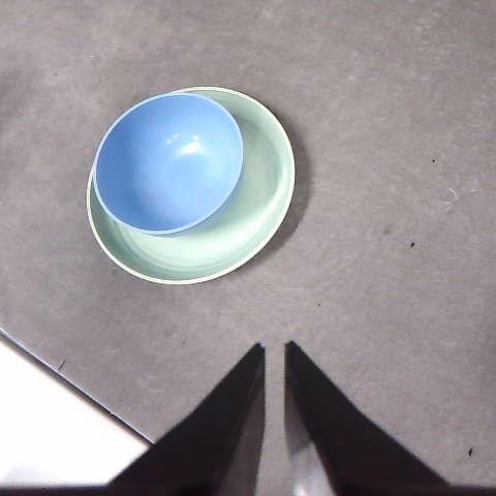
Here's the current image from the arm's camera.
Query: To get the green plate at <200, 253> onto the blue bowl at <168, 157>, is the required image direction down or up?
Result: up
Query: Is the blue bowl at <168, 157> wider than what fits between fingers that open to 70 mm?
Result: yep
